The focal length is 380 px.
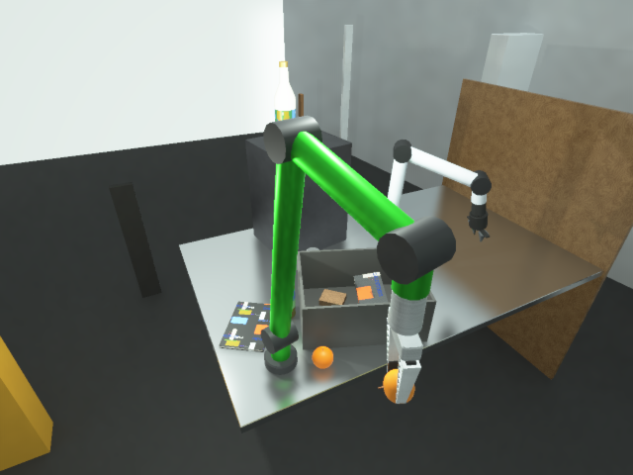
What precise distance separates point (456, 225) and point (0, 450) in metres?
2.141

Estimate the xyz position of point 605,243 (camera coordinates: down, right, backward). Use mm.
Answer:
(26, 1165, -1514)

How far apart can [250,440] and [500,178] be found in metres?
1.702

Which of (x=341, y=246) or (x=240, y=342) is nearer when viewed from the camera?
(x=240, y=342)

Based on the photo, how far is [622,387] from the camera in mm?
1857

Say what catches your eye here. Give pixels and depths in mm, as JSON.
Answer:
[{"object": "book", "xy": [246, 327], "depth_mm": 1242}, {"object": "box", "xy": [331, 298], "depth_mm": 1339}]

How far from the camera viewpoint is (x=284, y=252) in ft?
2.755

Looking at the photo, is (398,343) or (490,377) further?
(490,377)

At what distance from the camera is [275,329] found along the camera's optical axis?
101.5cm

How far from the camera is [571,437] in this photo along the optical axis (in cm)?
163.7

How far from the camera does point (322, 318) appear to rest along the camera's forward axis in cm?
111.0

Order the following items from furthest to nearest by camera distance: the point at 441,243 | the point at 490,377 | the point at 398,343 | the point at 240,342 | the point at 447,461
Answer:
the point at 490,377 → the point at 447,461 → the point at 240,342 → the point at 398,343 → the point at 441,243

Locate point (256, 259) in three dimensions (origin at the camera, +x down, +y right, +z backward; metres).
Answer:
(0.094, -0.252, -1.584)

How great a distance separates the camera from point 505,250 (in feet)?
5.441

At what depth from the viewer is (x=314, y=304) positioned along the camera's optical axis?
134.8 cm

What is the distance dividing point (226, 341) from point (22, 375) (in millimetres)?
951

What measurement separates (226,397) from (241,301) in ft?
2.295

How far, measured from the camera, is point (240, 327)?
1.242m
